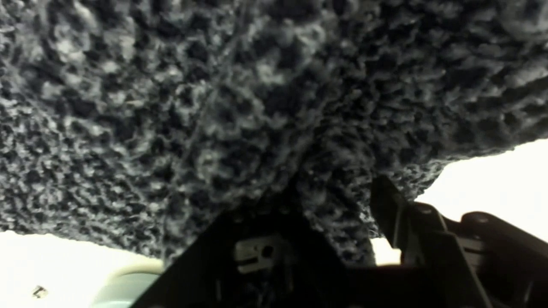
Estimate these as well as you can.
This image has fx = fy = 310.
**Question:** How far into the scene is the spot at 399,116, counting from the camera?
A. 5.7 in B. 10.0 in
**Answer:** A.

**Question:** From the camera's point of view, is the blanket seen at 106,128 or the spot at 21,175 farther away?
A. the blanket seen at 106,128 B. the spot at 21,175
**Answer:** B.

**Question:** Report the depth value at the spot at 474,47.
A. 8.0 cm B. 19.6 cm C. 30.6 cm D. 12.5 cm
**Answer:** D.

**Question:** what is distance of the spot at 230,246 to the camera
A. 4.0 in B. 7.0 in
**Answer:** A.

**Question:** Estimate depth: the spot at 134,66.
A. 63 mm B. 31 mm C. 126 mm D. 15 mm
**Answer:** C.

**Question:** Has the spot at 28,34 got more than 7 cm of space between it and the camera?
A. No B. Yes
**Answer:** B.

